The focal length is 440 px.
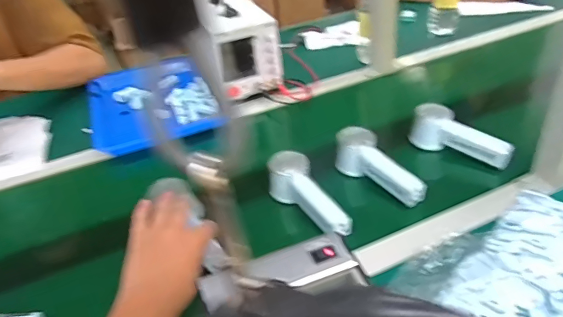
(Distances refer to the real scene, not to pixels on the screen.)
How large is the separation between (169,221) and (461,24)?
41.52 inches

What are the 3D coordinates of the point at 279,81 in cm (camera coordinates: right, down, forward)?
(-0.3, -16.0, 91.2)

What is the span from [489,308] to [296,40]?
2.870 feet

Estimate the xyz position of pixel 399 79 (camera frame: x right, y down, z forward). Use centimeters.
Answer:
(29.6, -19.8, 108.4)

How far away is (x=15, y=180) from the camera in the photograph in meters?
0.786

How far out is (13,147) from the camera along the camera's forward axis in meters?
0.858

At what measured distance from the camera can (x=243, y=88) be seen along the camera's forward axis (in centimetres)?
91.1

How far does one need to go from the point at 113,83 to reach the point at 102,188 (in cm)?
25.4

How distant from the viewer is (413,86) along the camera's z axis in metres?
1.090

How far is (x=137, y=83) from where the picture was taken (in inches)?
40.17

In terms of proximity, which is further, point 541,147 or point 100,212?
point 100,212

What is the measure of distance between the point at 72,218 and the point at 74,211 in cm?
1.4

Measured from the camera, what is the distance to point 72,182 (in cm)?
89.8

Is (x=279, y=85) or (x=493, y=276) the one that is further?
(x=279, y=85)

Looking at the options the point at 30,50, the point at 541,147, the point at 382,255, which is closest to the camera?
the point at 382,255

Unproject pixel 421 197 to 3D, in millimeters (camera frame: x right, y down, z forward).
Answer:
(194, 54, 597)

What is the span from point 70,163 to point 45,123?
7.77 inches

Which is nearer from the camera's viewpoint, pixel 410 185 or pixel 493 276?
pixel 493 276

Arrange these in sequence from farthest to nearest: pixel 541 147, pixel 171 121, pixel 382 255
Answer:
pixel 171 121, pixel 541 147, pixel 382 255

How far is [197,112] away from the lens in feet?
2.880

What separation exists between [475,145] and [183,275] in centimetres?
47.5

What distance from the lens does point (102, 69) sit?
1.051 m

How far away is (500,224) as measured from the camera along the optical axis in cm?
51.0
